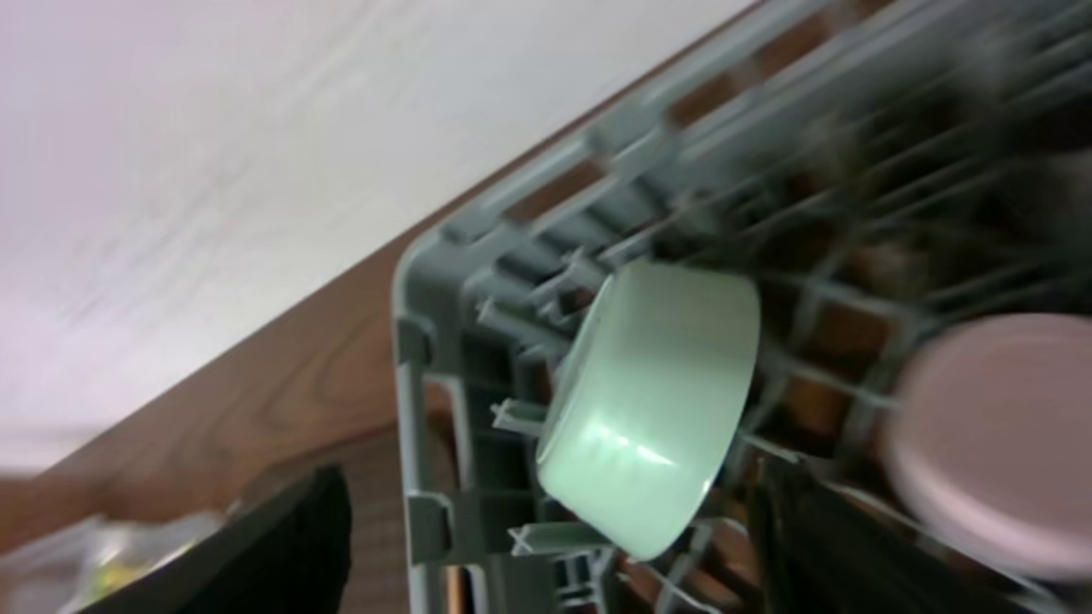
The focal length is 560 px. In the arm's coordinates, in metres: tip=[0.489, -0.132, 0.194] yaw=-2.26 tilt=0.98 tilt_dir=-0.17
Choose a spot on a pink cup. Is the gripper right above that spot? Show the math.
Pink cup: pixel (1000, 434)
Spot straight below the gripper: (801, 520)
Gap right in the image ≈ 0.071 m
Gap up in the image ≈ 0.022 m
Image right, in the arm's axes = (cos(yaw), sin(yaw)) = (cos(-2.26), sin(-2.26)) = (-0.636, -0.772)
Image up, in the arm's axes = (-sin(yaw), cos(yaw)) = (0.772, -0.636)
Move = gap right * image right + gap up * image up = 0.071 * (-0.636, -0.772) + 0.022 * (0.772, -0.636) = (-0.028, -0.069) m
Target = tip + move = (0.489, -0.132) + (-0.028, -0.069) = (0.461, -0.201) m
Distance to move = sqrt((-0.028)^2 + (-0.069)^2) = 0.074 m
Lined up (within 0.02 m)? 0.074 >= 0.02, so no
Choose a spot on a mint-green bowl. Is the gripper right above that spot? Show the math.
Mint-green bowl: pixel (657, 410)
Spot straight below the gripper: (801, 520)
Gap right in the image ≈ -0.022 m
Gap up in the image ≈ 0.035 m
Image right, in the arm's axes = (cos(yaw), sin(yaw)) = (cos(-2.26), sin(-2.26)) = (-0.636, -0.772)
Image up, in the arm's axes = (-sin(yaw), cos(yaw)) = (0.772, -0.636)
Move = gap right * image right + gap up * image up = -0.022 * (-0.636, -0.772) + 0.035 * (0.772, -0.636) = (0.041, -0.005) m
Target = tip + move = (0.489, -0.132) + (0.041, -0.005) = (0.530, -0.137) m
Distance to move = sqrt(0.041^2 + (-0.005)^2) = 0.041 m
Lined up (within 0.02 m)? 0.041 >= 0.02, so no
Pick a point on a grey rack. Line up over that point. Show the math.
Grey rack: pixel (415, 341)
Spot straight below the gripper: (801, 520)
Gap right in the image ≈ -0.167 m
Gap up in the image ≈ 0.089 m
Image right, in the arm's axes = (cos(yaw), sin(yaw)) = (cos(-2.26), sin(-2.26)) = (-0.636, -0.772)
Image up, in the arm's axes = (-sin(yaw), cos(yaw)) = (0.772, -0.636)
Move = gap right * image right + gap up * image up = -0.167 * (-0.636, -0.772) + 0.089 * (0.772, -0.636) = (0.175, 0.072) m
Target = tip + move = (0.489, -0.132) + (0.175, 0.072) = (0.664, -0.060) m
Distance to move = sqrt(0.175^2 + 0.072^2) = 0.189 m
Lined up before the move (within 0.02 m)? 0.189 >= 0.02, so no
